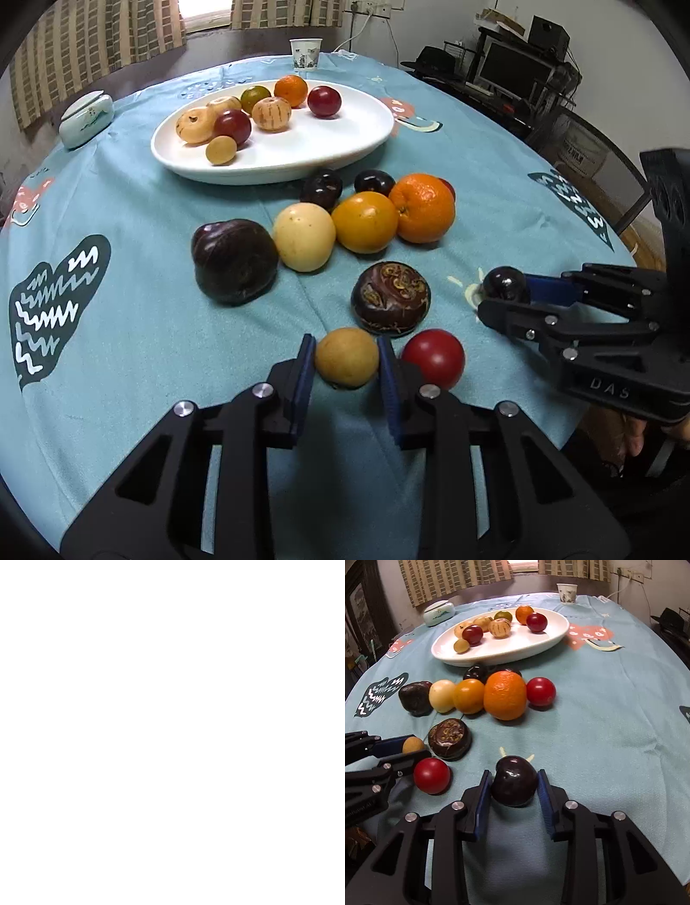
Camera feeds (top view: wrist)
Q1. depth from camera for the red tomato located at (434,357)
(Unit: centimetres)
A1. 10.6 centimetres.

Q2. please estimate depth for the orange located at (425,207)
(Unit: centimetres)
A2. 15.0 centimetres.

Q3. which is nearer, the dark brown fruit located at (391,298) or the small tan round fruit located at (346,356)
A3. The small tan round fruit.

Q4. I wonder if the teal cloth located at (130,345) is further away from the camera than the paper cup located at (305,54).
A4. No.

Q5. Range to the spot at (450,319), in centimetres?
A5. 14.3 centimetres.

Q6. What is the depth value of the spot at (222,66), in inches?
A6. 19.4 inches.

